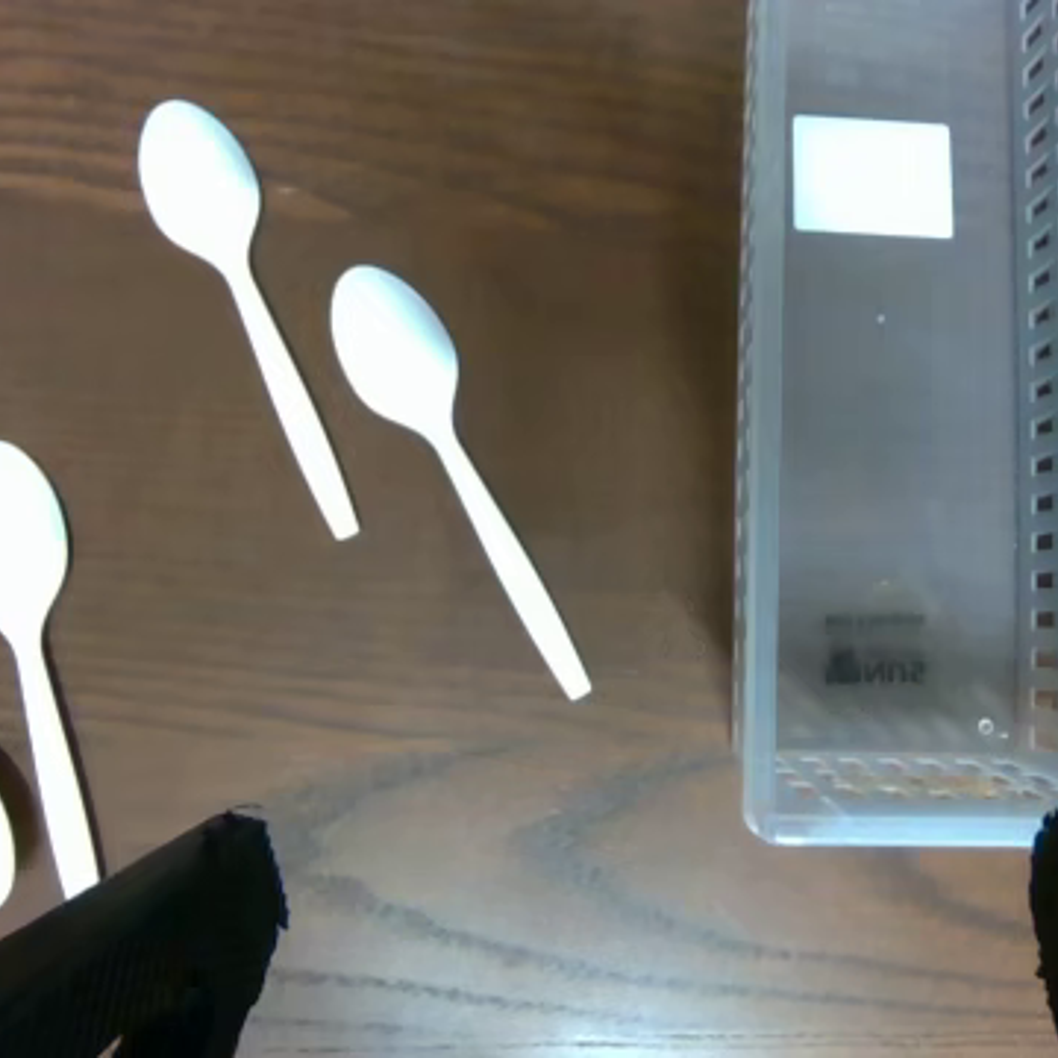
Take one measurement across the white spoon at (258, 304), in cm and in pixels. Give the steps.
Actual size ≈ 14.5 cm
Edges: (158, 104), (340, 467)
Size in the image = sqrt((340 - 158)^2 + (467 - 104)^2) = 406 px
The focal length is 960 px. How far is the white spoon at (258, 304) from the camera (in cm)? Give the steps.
Depth = focal length * actual size / size in the image = 960 * 14.5 / 406 = 34.3 cm
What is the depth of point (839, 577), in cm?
33.9
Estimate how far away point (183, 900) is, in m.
0.08
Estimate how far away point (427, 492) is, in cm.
32.9
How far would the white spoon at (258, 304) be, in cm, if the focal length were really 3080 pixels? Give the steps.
Depth = focal length * actual size / size in the image = 3080 * 14.5 / 406 = 110.0 cm
